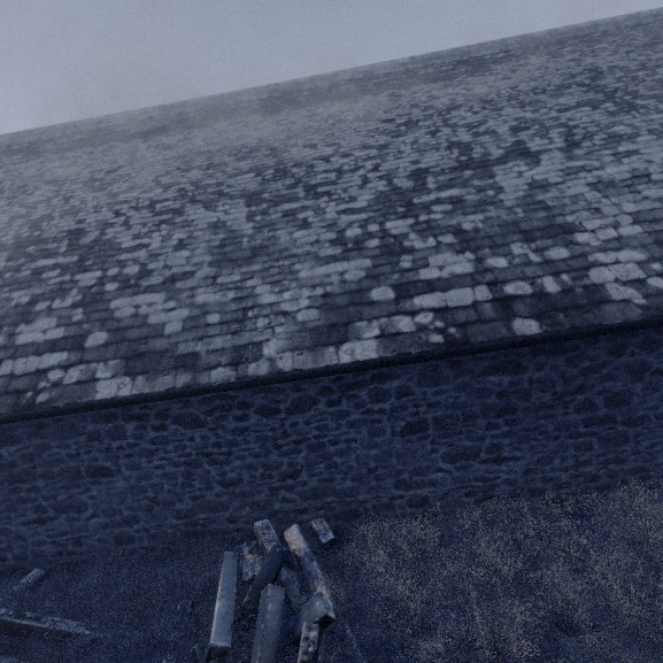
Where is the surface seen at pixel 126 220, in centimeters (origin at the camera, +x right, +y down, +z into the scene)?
(-425, -232, 741)

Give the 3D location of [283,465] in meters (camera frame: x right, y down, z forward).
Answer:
(-0.72, 1.98, 5.47)

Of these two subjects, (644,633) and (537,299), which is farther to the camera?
(537,299)

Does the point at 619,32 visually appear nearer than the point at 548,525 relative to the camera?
No

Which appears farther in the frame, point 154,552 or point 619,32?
point 619,32

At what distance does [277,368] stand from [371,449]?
185 centimetres

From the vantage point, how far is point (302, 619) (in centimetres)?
408

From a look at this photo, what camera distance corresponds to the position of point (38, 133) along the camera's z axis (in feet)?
33.2

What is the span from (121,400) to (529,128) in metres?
9.01

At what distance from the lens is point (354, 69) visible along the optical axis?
9965 millimetres

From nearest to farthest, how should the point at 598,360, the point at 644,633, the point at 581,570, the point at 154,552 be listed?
1. the point at 644,633
2. the point at 581,570
3. the point at 598,360
4. the point at 154,552

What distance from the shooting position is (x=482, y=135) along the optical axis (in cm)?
765

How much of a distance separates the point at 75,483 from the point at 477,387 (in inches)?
240

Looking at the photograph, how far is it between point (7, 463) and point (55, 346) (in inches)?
72.5

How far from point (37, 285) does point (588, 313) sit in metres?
8.87

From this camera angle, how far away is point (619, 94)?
784cm

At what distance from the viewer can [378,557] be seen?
4.81 meters

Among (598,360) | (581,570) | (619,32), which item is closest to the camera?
(581,570)

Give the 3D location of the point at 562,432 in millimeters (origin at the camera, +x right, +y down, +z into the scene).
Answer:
(3268, 1427, 5386)

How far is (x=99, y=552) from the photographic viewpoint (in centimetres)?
571

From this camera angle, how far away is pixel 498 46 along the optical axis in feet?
32.2

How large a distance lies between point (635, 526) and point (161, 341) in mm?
6940

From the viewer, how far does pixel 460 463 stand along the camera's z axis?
5.48 meters
